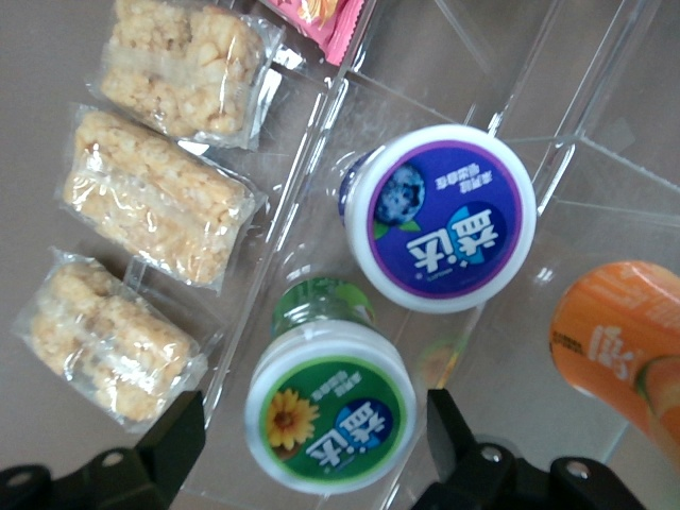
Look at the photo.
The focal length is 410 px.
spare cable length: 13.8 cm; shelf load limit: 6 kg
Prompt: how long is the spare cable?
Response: the spare cable is 13.8 cm long.

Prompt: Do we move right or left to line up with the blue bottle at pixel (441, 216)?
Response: Right.

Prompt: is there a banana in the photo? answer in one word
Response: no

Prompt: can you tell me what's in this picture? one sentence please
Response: a clear plastic organizer holds wrapped crispy snack bars, two white-lidded containers with purple and green labels, and an orange container, with black gripper fingers at the bottom edge.

